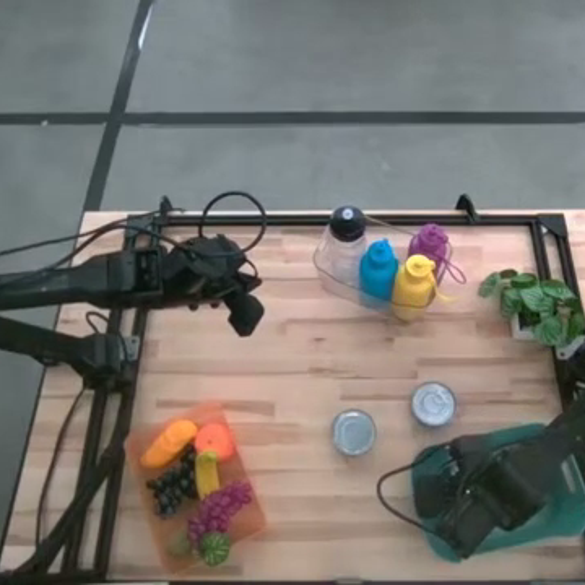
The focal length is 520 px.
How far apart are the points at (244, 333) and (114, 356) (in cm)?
27.9
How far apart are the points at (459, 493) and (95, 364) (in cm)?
63.5
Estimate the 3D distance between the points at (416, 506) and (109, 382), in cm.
57.8
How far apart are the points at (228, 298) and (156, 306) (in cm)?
11.6
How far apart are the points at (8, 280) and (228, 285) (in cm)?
29.0
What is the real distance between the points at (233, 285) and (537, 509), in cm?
52.7
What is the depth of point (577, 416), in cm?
62.8
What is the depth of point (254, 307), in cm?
78.5
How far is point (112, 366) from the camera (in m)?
0.907
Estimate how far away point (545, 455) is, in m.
0.635
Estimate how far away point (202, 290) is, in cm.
77.5
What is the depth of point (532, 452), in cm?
64.0
